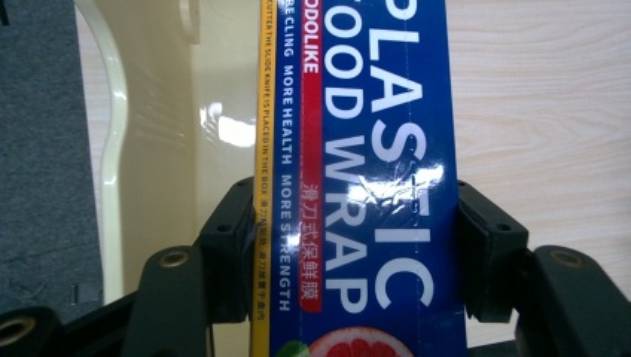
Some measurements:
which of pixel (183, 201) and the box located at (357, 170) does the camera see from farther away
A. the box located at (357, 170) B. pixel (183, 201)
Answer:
B
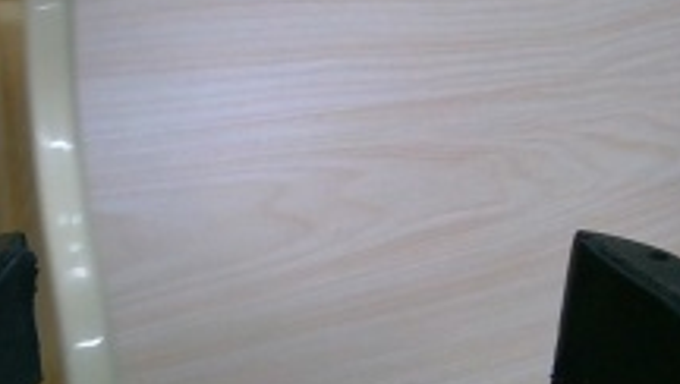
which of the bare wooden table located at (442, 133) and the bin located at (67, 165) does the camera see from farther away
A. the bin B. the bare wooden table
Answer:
B
